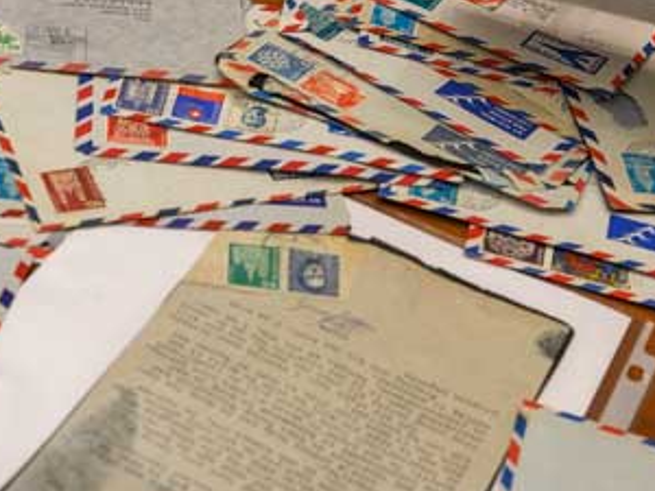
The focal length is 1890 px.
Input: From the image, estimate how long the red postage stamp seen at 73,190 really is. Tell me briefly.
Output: It's 2.6cm long.
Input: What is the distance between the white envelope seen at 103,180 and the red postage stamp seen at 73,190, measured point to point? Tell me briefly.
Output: Around 1.4cm.
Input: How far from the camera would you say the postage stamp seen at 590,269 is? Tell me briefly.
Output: About 77.6cm from the camera.
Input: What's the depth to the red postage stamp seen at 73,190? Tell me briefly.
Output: The camera is 76.7cm from the red postage stamp seen at 73,190.
